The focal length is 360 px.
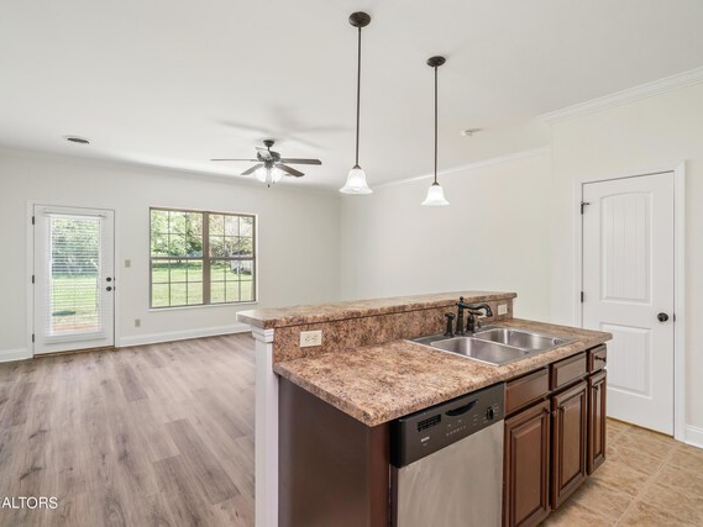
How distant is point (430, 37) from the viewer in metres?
2.27

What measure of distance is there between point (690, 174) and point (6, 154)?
7.24 m

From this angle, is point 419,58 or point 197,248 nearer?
point 419,58

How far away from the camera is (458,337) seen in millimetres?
2223

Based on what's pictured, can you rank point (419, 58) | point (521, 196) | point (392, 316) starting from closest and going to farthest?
point (392, 316) → point (419, 58) → point (521, 196)

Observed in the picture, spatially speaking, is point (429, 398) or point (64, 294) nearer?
point (429, 398)

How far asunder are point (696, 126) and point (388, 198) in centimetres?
444

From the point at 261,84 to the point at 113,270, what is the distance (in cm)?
402

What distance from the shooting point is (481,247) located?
17.1 ft

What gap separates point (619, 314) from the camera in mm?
3142

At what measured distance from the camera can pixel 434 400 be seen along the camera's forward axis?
1292 mm

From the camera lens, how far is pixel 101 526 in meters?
1.86

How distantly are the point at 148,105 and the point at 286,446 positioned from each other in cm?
319

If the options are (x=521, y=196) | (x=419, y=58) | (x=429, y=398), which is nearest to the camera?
(x=429, y=398)

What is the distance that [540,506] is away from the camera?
1.84 metres

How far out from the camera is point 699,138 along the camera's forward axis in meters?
2.74

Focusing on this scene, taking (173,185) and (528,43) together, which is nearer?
(528,43)

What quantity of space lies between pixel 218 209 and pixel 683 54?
5.94m

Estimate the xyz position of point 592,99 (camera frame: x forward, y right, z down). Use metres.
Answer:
(3.17, 2.06, -1.41)

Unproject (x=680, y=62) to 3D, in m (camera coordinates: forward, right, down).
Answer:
(2.59, 2.29, -1.40)

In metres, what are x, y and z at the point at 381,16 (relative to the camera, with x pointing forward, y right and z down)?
(2.08, 0.17, -1.42)

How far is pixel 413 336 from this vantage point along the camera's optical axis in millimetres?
2179

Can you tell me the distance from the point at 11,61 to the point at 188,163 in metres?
2.80
